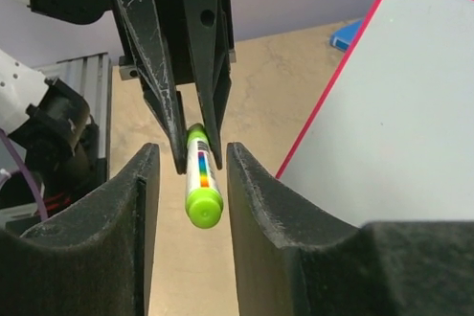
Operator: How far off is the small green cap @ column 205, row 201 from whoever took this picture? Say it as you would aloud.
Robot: Eleven centimetres.
